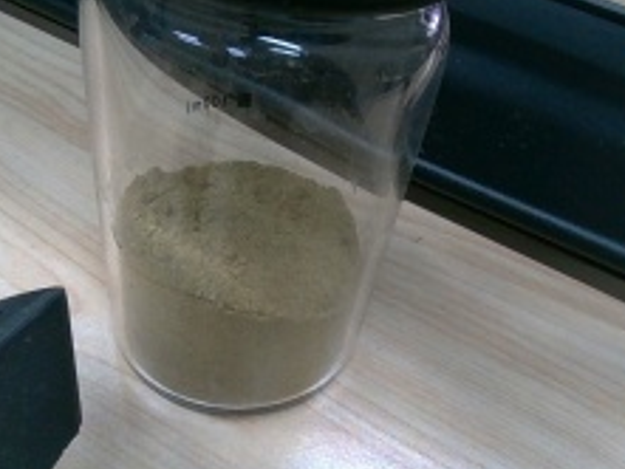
the surface at (x=261, y=433) distance from lens (centimetres):
8
the surface at (x=397, y=162) distance from lens (centimetres):
6
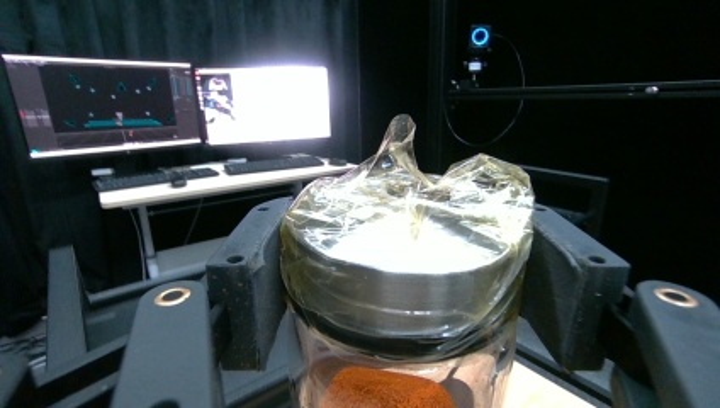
the surface at (x=347, y=300) distance from lens (centimetres):
7
the surface at (x=160, y=199) distance from lens (centimetres):
136
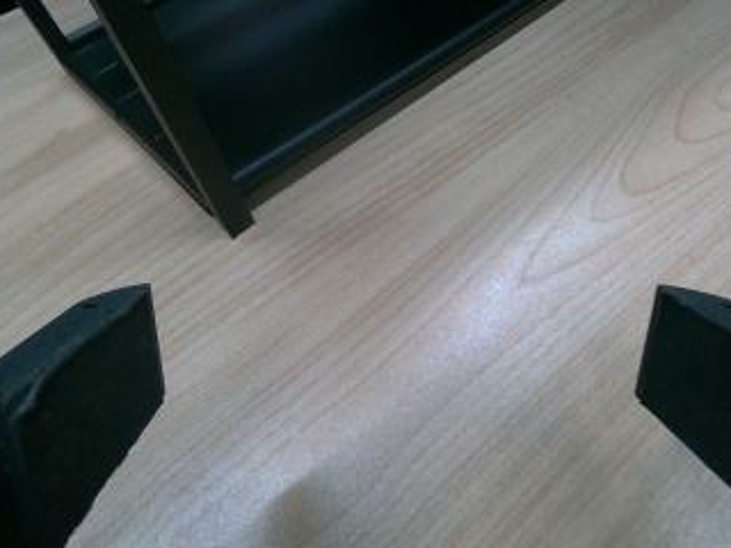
the surface at (x=76, y=94) distance from lens (centimetres):
20
the surface at (x=460, y=30) distance from lens (centimetres):
16
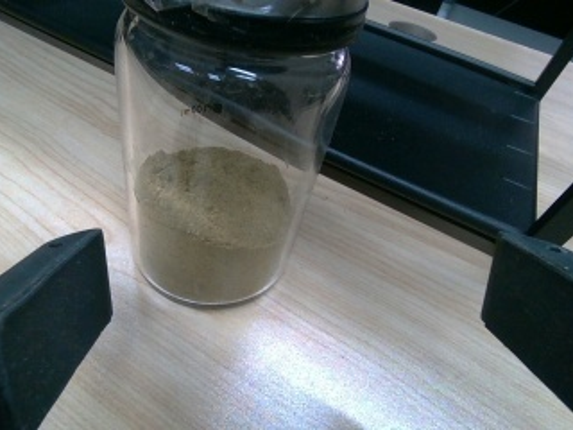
the surface at (x=110, y=115) distance from lens (centimetres):
13
the surface at (x=444, y=337) distance from lens (centimetres):
9
